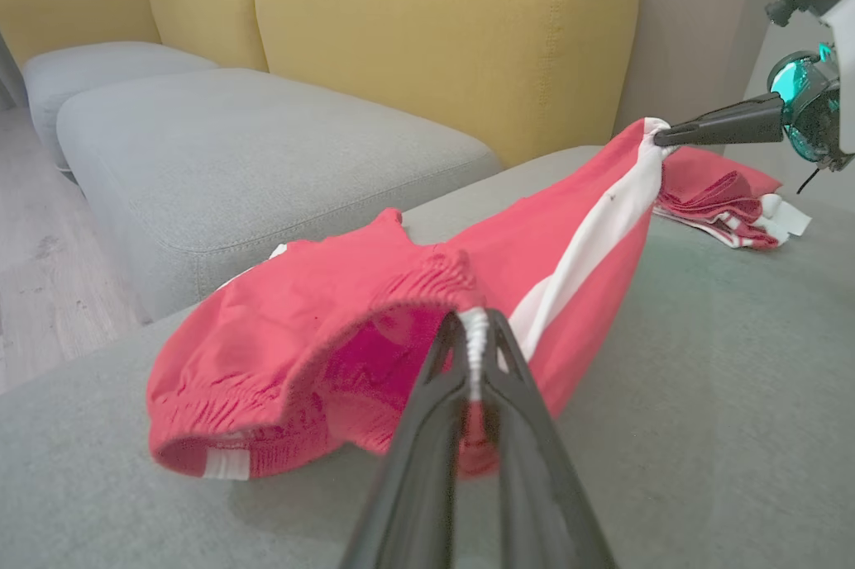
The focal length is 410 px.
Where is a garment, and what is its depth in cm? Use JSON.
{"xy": [260, 413], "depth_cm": 13.6}
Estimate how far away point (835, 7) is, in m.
0.211
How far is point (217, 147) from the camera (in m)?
0.601
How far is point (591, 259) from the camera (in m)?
0.165
